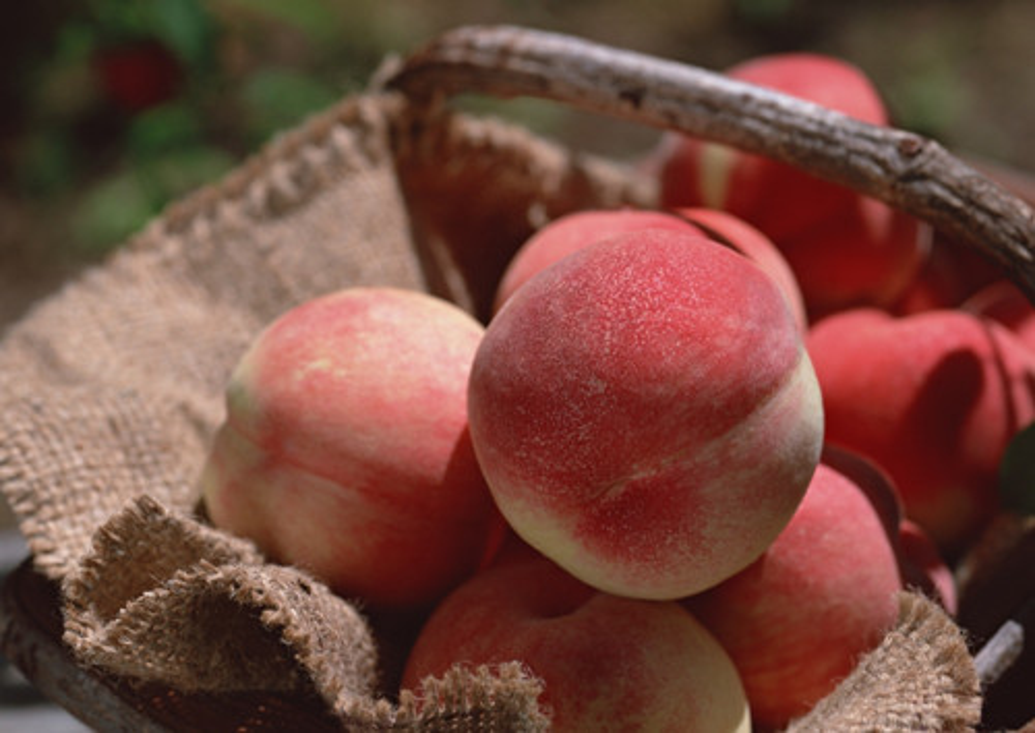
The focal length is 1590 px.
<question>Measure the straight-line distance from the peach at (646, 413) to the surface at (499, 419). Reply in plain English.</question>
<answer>My estimate is 1.2 inches.</answer>
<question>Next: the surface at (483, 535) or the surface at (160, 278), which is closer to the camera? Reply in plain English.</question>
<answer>The surface at (483, 535), I think.</answer>
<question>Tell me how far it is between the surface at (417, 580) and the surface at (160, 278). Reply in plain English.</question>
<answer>Looks like 4.7 inches.</answer>
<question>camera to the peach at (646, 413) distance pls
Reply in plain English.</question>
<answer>The peach at (646, 413) sits about 12.8 inches away.</answer>
